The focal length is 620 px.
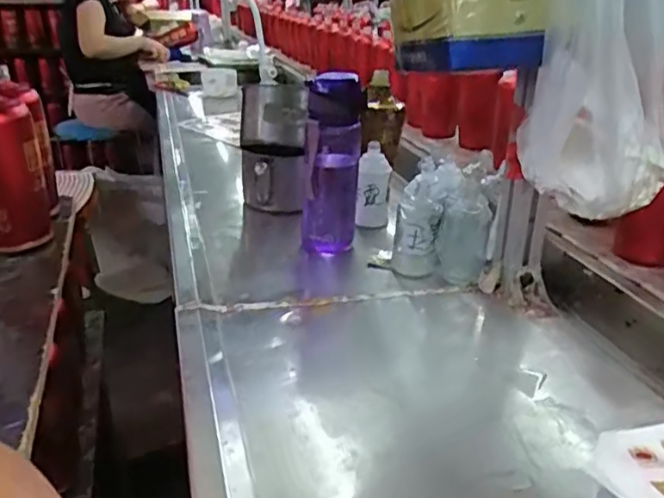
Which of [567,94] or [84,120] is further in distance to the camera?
[84,120]

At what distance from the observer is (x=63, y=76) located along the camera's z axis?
222.1 centimetres

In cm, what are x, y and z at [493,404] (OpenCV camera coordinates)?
(18.0, 17.4, 68.8)

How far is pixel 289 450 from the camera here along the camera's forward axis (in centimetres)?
47.0

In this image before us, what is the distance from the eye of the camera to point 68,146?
7.483 ft

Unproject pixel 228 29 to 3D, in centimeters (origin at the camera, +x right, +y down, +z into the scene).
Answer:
(-40.9, -86.7, 247.5)

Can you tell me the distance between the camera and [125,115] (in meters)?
2.00

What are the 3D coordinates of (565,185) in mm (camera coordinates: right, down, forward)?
(210, -57, 557)

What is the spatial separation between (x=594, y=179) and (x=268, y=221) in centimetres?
49.1

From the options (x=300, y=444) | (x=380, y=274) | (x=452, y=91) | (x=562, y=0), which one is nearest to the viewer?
(x=300, y=444)

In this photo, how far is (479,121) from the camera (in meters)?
1.21

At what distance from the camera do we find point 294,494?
1.405 ft

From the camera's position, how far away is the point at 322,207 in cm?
80.3

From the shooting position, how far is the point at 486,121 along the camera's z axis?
1198 millimetres

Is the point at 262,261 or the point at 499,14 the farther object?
the point at 262,261

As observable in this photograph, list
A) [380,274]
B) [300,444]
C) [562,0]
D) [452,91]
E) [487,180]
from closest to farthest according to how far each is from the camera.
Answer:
1. [300,444]
2. [562,0]
3. [380,274]
4. [487,180]
5. [452,91]

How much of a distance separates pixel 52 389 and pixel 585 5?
0.59m

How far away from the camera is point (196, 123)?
4.550ft

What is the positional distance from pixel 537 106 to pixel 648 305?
23.8cm

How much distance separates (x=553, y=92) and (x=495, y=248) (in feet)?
0.76

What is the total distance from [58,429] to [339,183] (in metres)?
0.42

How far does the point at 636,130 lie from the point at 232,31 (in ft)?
7.42
